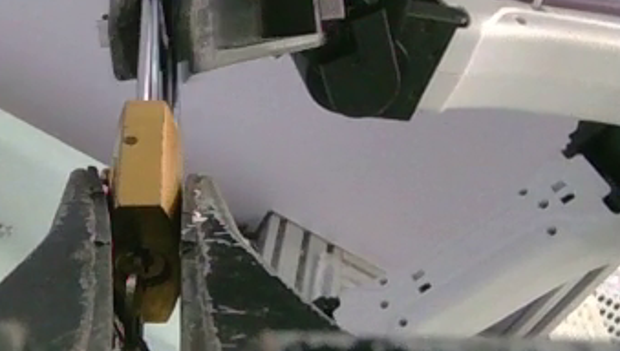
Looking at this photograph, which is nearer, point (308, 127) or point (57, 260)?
point (57, 260)

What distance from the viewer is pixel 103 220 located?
0.11 m

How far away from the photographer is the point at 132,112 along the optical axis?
0.452ft

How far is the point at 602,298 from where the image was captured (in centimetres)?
104.1

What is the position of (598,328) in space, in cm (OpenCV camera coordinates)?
(29.9, 15.9, 92.6)

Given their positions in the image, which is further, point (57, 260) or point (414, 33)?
point (414, 33)

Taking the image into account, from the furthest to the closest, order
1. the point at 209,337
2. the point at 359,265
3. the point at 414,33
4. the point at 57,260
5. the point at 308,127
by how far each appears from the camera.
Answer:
1. the point at 359,265
2. the point at 308,127
3. the point at 414,33
4. the point at 57,260
5. the point at 209,337

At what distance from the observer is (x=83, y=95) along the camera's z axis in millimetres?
839

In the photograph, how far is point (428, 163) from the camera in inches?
33.66

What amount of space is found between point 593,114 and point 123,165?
13.95 inches

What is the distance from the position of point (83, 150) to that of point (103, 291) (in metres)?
0.82

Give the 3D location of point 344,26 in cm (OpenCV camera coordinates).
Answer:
(1.3, -6.1, 32.4)

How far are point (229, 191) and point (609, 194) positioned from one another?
18.67 inches

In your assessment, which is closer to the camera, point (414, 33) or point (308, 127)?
point (414, 33)

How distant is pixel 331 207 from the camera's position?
2.934ft

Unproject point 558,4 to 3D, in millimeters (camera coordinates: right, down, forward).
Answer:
(121, -86, 412)

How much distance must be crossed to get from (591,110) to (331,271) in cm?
48.3

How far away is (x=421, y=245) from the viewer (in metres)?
0.91

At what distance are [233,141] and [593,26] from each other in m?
0.51

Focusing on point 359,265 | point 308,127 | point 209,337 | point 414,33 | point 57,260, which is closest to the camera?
point 209,337

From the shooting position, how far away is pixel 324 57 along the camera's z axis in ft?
1.10

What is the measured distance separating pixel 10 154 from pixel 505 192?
51.0 cm

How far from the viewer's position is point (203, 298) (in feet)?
0.29
